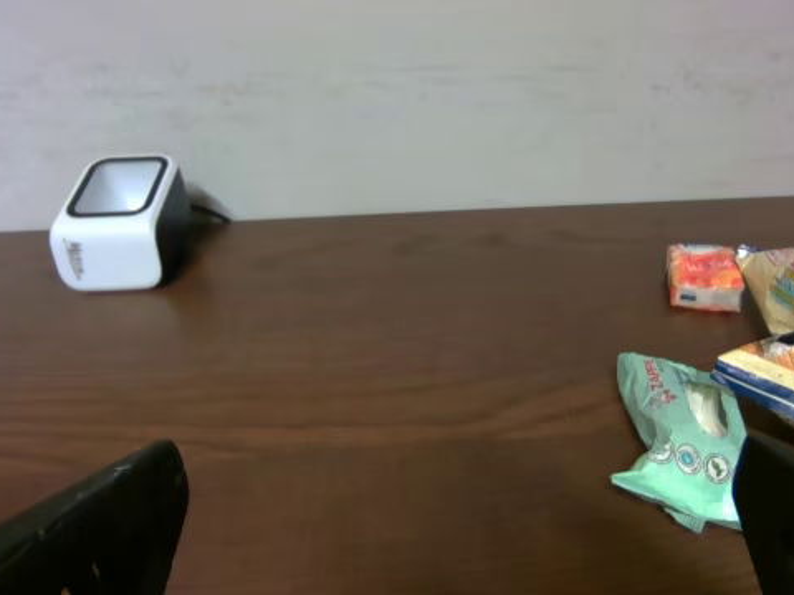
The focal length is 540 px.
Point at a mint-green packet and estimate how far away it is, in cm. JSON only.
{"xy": [685, 437], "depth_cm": 27.1}
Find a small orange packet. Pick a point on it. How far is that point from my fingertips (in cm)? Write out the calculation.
Where the fingertips would meet: pixel (452, 491), depth ~ 9.5 cm
Small orange packet: pixel (703, 276), depth ~ 43.8 cm
Ahead = object depth - fingertip depth = 43.8 - 9.5 = 34.3 cm
Right of the fingertips ~ 20.5 cm
Down from the fingertips ~ -5.0 cm
Straight-line distance = sqrt(ahead**2 + right**2 + down**2) = sqrt(34.3**2 + 20.5**2 + (-5.0)**2) = 40.3 cm
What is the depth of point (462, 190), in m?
0.604
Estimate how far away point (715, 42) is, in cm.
55.0
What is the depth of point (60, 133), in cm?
53.5
